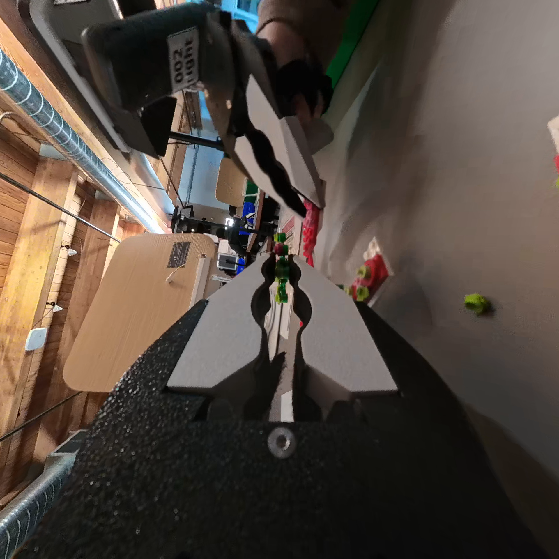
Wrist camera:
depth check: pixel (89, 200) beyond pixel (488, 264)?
yep
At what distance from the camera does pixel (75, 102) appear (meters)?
2.51 m
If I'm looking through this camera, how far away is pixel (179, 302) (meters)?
0.47 m
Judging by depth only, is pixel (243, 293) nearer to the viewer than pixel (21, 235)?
yep
